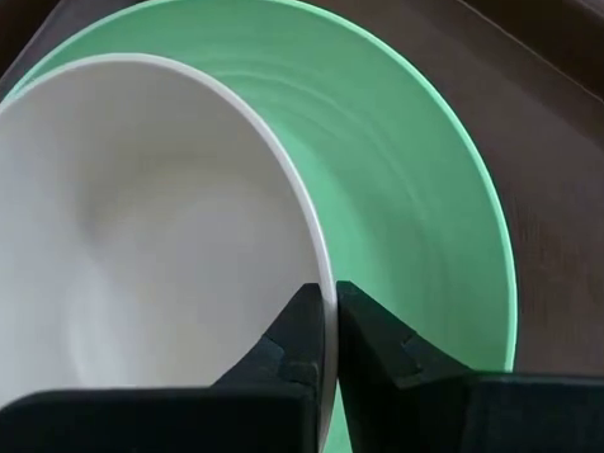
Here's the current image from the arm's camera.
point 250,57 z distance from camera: 181 millimetres
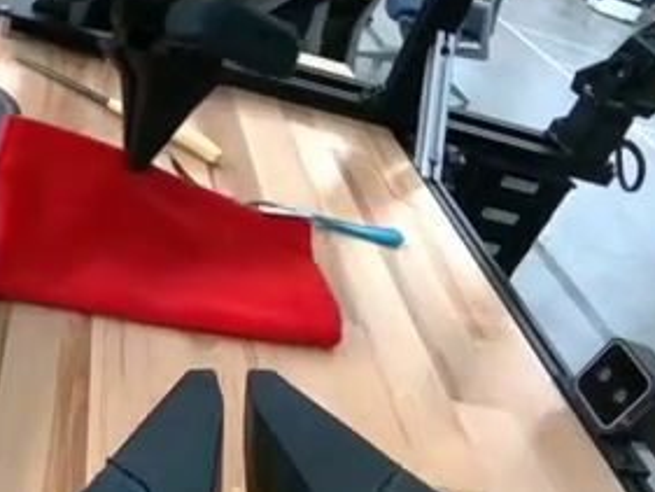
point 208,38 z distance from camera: 366 millimetres
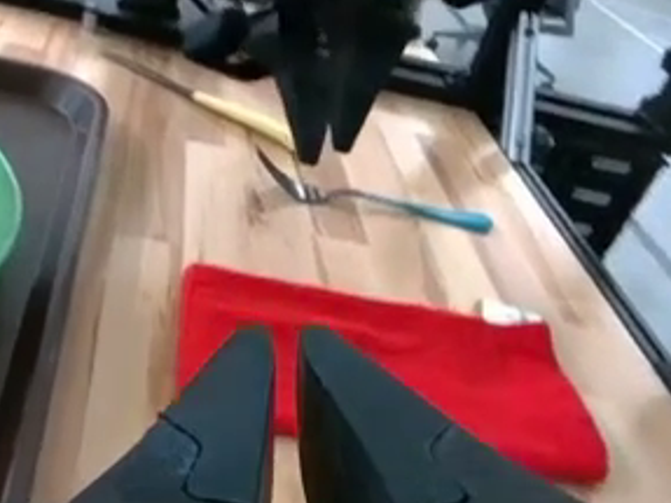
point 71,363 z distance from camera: 359 millimetres
